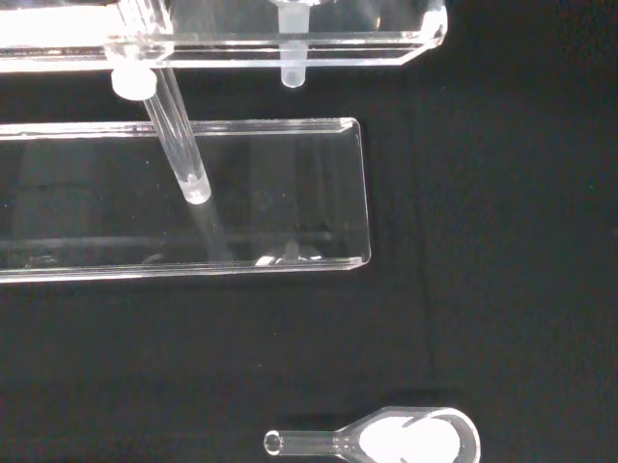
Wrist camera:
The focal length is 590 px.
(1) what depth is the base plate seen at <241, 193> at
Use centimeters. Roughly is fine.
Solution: 35 centimetres
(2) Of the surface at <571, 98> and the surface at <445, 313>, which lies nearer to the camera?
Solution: the surface at <445, 313>
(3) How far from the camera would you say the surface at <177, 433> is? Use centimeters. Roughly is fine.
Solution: 30 centimetres
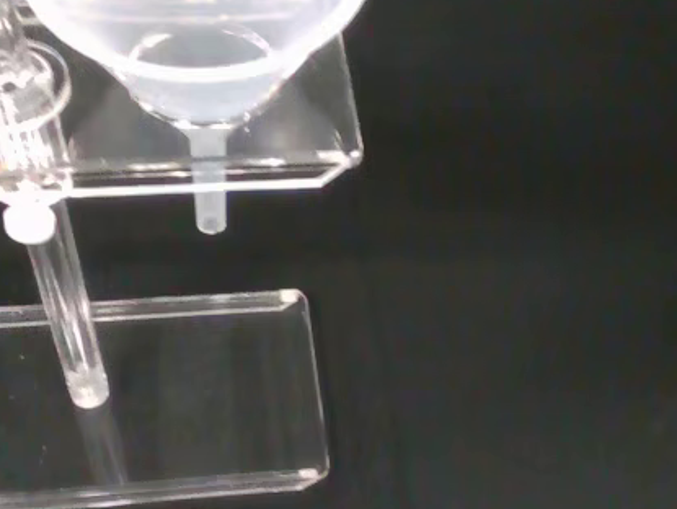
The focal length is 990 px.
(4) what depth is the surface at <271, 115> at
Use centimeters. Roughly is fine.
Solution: 28 centimetres
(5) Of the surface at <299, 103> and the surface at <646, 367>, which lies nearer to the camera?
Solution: the surface at <299, 103>
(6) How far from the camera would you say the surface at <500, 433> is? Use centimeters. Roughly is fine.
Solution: 44 centimetres
